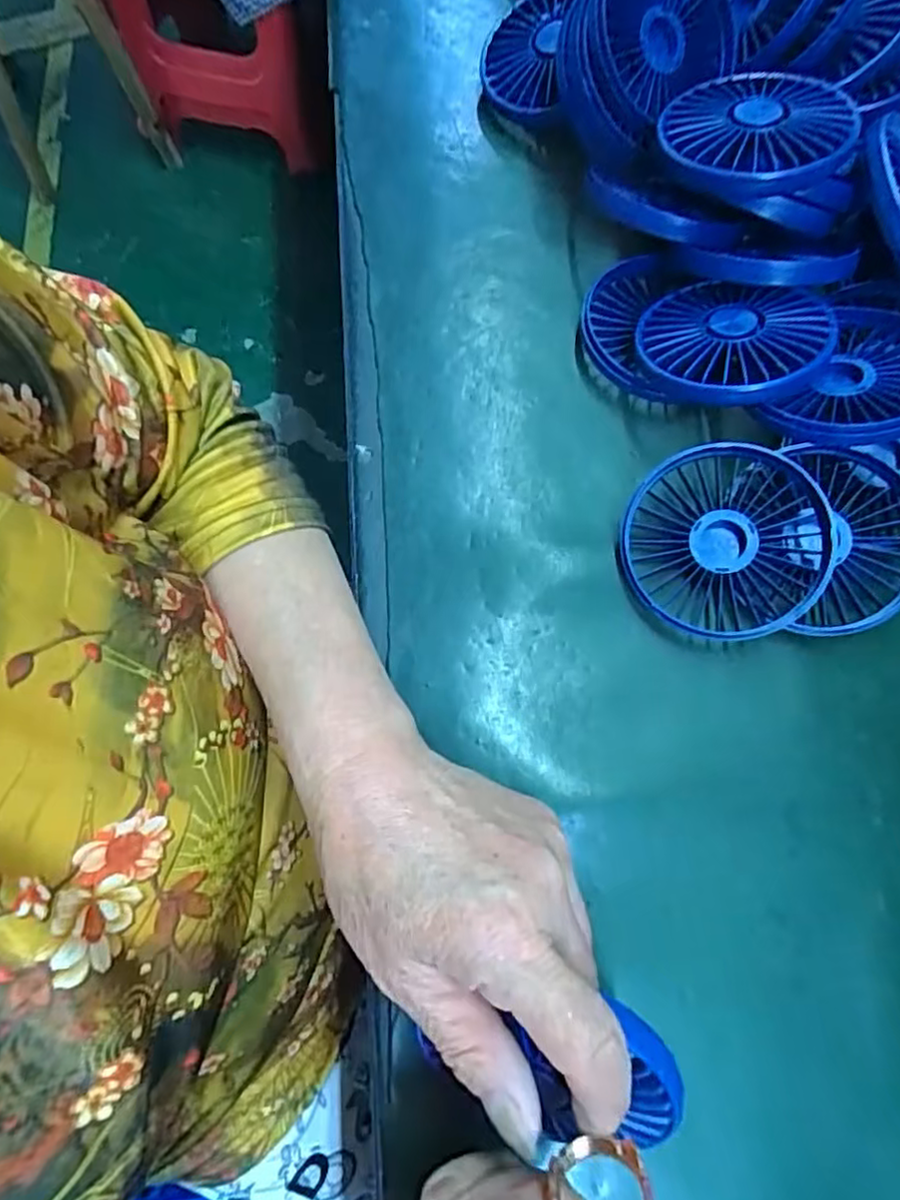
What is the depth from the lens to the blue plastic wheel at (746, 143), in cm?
30.6
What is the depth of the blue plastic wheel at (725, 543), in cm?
29.8
